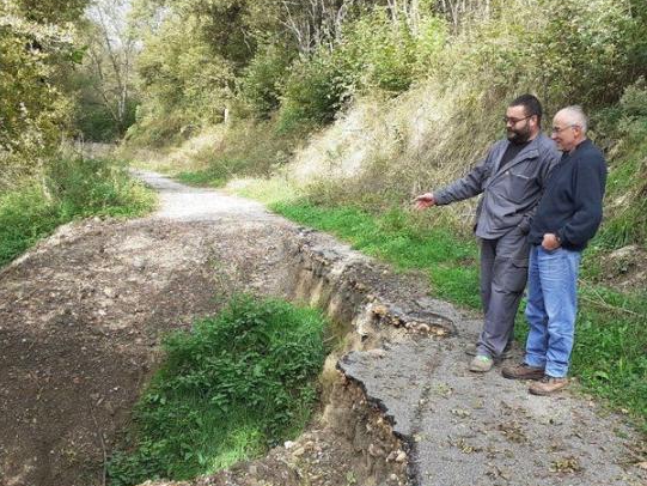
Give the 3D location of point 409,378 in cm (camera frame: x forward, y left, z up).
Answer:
(377, -62, -98)

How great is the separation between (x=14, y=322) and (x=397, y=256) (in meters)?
5.08

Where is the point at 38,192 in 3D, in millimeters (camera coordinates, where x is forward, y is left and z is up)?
(10899, 6017, 1076)

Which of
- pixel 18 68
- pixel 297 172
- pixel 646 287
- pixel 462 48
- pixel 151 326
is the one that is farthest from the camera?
pixel 297 172

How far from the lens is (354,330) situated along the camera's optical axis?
547 cm

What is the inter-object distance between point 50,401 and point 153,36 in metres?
28.3

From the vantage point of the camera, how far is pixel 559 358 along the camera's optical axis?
355 centimetres

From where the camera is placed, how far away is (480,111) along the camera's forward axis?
8974 mm

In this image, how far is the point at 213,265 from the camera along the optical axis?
8128mm

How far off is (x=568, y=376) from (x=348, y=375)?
1575 millimetres

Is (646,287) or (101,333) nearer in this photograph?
(646,287)

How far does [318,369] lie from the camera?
541 centimetres

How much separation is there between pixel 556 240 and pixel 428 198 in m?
1.14

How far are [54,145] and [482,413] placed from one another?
11060mm

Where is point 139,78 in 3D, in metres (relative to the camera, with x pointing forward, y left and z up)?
(32.41, 11.59, 10.36)

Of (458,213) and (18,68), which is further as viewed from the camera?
(458,213)

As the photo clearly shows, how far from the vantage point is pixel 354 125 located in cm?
1291

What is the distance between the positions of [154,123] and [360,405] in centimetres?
3127

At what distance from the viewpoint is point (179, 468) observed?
15.8ft

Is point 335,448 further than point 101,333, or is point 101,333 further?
point 101,333

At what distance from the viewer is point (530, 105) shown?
11.6ft

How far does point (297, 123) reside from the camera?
16.1 metres

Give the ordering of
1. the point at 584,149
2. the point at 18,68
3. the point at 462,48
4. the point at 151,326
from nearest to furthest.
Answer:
the point at 584,149 < the point at 18,68 < the point at 151,326 < the point at 462,48
